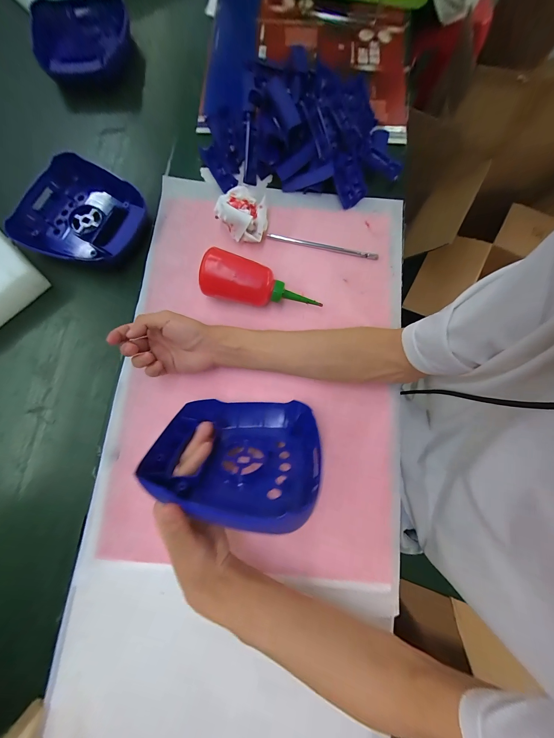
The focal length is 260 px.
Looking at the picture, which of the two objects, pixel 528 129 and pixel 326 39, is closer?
pixel 326 39

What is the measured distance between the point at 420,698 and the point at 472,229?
147.3cm

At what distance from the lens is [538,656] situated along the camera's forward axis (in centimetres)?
20.0

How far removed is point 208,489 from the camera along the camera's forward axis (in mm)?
250

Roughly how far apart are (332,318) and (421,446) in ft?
0.817

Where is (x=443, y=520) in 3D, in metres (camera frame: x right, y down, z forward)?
(0.219, 0.199, 0.339)

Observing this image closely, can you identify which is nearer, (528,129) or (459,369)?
(459,369)

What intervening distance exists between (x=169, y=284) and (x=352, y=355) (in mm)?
296

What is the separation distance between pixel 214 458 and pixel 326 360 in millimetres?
176

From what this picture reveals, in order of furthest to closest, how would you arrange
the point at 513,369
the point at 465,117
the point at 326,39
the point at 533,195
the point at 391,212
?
the point at 533,195, the point at 465,117, the point at 326,39, the point at 391,212, the point at 513,369

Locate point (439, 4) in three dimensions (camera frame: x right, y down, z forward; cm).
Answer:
(46.0, -103.3, 73.3)

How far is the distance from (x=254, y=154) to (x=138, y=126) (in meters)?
0.290

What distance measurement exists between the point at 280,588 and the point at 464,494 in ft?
0.801

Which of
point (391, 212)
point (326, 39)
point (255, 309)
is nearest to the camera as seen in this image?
point (255, 309)

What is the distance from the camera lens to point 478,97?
718 mm

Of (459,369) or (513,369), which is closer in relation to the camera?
(513,369)

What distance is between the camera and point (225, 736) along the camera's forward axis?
1.025 ft

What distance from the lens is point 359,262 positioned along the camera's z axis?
0.415m

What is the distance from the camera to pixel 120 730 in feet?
0.972

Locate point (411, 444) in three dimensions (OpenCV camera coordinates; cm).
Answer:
(22.1, 12.5, 42.7)

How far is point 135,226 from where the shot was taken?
0.387 metres

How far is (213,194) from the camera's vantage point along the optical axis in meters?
0.434

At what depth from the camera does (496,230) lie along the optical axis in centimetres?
113.3
